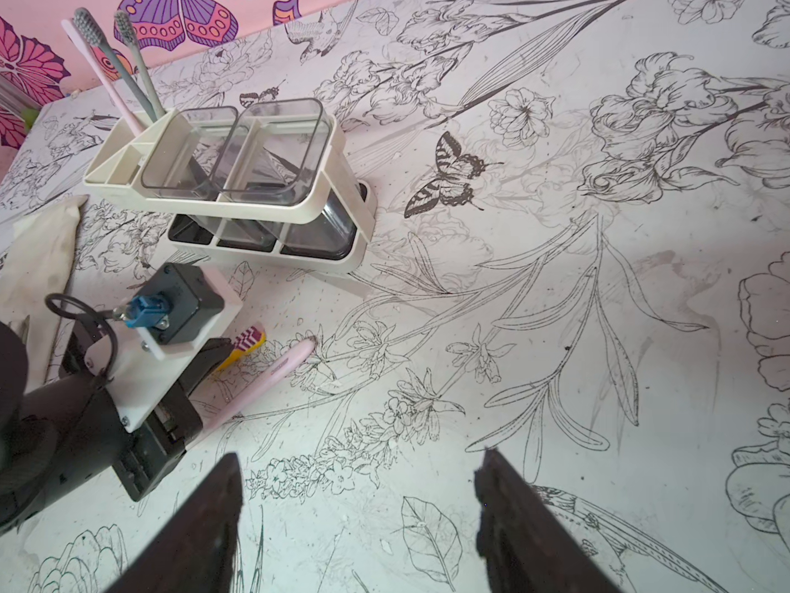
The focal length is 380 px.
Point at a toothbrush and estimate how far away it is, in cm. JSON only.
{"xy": [136, 127], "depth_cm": 34.8}
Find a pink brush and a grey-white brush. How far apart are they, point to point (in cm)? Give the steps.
Pink brush: pixel (296, 356), depth ≈ 29.8 cm
Grey-white brush: pixel (129, 39), depth ≈ 28.7 cm
Offset in the image plane ≈ 26.1 cm
Depth offset = 29.8 − 28.7 = 1.1 cm
Total distance = √(offset in the image plane² + depth offset²) = √(26.1² + 1.1²) = 26.1 cm
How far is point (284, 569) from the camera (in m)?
0.252
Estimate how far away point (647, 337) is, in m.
0.236
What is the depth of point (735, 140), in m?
0.266
